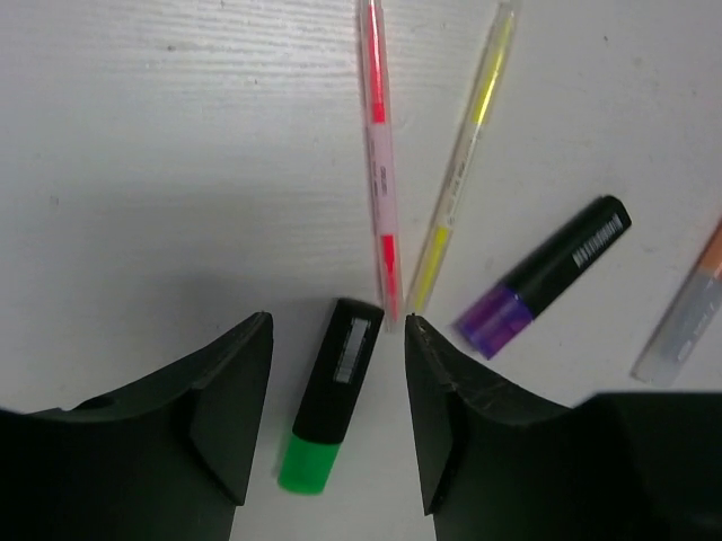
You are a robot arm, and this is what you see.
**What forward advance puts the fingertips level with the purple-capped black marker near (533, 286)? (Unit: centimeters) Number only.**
5.5

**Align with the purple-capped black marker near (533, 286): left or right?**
right

